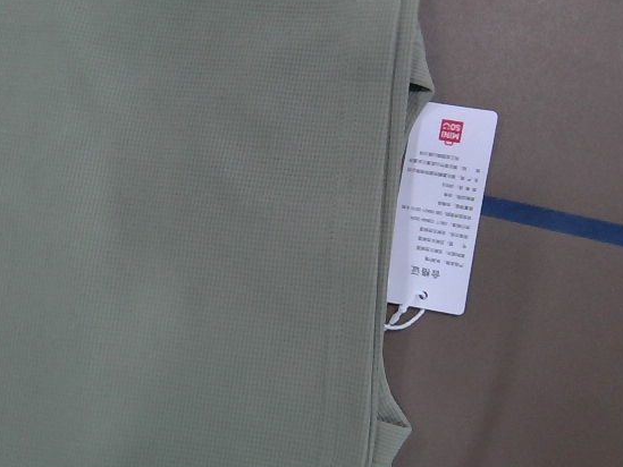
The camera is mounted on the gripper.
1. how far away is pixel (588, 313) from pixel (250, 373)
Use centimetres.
16.4 centimetres.
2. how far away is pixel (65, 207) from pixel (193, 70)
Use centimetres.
9.5 centimetres.
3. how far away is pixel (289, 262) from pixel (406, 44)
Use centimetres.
12.0 centimetres.
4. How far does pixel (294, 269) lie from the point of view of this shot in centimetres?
25.5 centimetres.
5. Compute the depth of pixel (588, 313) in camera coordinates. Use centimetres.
25.2 centimetres.
